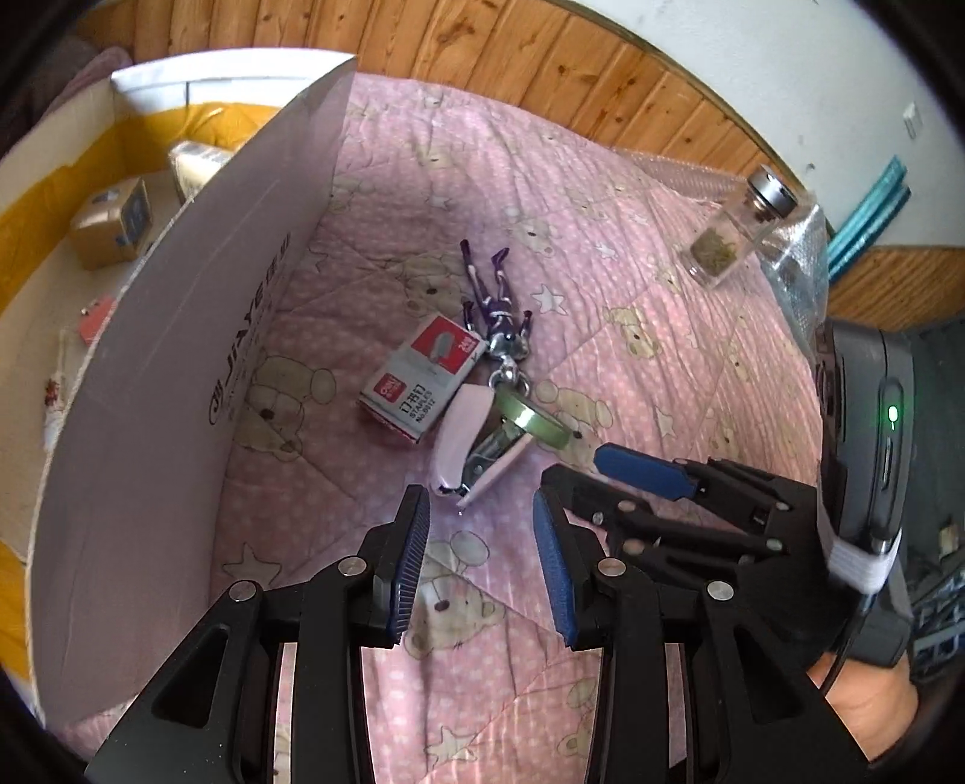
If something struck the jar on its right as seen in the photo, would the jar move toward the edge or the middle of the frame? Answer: the middle
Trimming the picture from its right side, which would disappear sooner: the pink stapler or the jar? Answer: the jar
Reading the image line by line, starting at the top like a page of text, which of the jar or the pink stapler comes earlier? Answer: the jar
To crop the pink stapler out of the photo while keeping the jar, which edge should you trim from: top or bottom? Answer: bottom
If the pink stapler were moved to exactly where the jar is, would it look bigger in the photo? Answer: no
